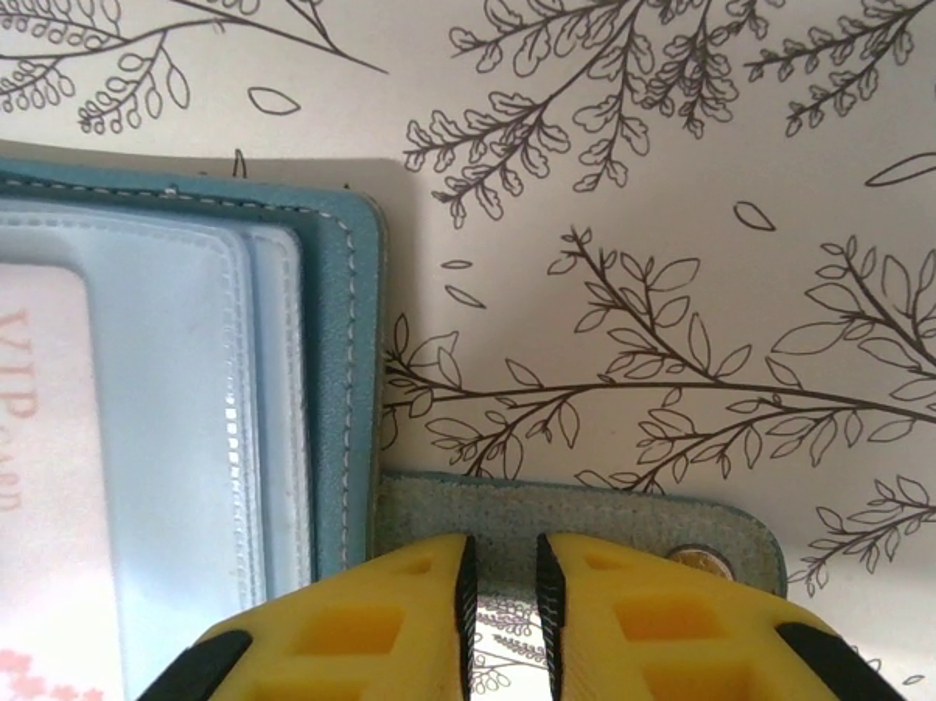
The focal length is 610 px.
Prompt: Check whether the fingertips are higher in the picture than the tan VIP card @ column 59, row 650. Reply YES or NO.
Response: YES

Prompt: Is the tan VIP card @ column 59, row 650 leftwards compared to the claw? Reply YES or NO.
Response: YES

